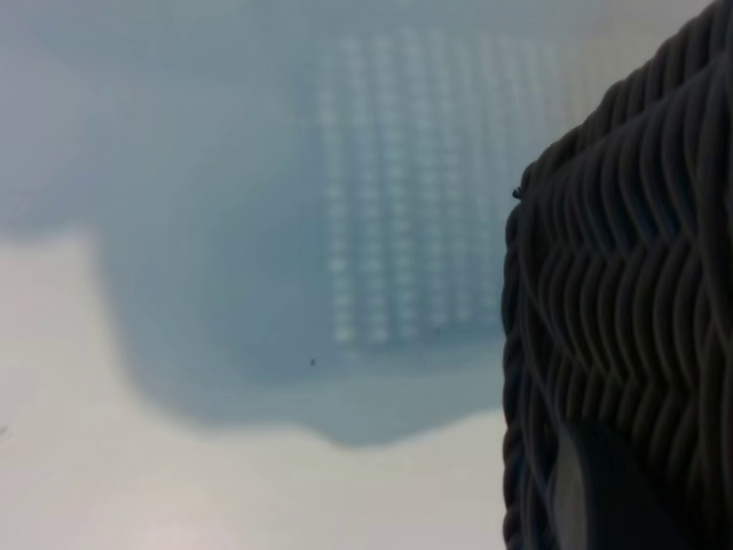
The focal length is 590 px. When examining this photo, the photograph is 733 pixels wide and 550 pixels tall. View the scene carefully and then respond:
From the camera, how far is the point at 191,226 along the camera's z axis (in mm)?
181

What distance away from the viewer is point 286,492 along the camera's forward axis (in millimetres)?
184

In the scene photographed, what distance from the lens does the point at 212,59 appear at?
0.182 meters

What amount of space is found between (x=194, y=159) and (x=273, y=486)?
103mm

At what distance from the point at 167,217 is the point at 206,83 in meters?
0.043

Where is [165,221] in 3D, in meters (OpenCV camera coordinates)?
(-0.063, -0.011, 0.179)

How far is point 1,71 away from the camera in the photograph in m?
0.167

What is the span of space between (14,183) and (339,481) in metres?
0.130

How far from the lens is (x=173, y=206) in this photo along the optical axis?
0.590ft

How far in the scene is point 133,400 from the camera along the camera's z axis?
17.6 centimetres

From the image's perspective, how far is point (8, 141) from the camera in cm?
16.7

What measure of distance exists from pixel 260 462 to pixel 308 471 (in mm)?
15

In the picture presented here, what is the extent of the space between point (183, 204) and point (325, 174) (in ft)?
0.147

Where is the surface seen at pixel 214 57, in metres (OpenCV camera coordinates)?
(-0.049, -0.062, 0.182)

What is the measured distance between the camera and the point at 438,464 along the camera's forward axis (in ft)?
0.646

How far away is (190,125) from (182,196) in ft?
0.071

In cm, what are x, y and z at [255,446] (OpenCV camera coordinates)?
(-3.6, 5.7, 18.3)

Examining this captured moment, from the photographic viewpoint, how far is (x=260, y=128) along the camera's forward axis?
0.187 meters
